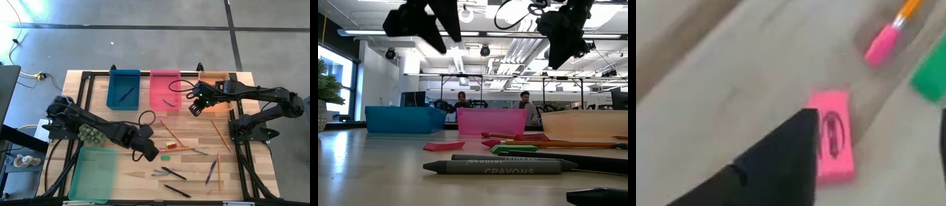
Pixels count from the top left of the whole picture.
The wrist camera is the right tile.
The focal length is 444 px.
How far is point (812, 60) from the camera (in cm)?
24.7
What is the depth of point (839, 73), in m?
0.25
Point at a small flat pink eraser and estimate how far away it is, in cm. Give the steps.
Pixel: (831, 134)
Endpoints: (826, 91), (836, 183)
Apparent size = √((836 − 826)² + (183 − 91)²) = 93 px
Actual size ≈ 5.1 cm
Depth = focal length × actual size / apparent size = 444 × 5.1 / 93 = 24.3 cm
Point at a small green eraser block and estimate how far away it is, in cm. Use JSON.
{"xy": [945, 60], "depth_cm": 26.1}
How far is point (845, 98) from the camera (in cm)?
24.6
